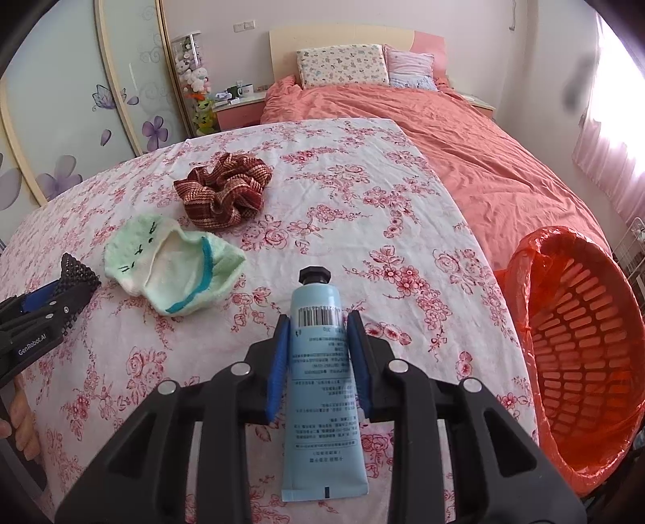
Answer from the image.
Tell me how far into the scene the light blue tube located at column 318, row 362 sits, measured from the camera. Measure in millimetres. 94 mm
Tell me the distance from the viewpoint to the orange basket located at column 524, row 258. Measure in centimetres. 15.7 cm
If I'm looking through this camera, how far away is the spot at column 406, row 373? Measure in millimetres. 69 mm
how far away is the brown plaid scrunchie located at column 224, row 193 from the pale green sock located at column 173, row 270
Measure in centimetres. 6.6 cm
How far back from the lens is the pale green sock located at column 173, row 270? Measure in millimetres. 155 mm
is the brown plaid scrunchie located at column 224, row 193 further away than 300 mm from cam no
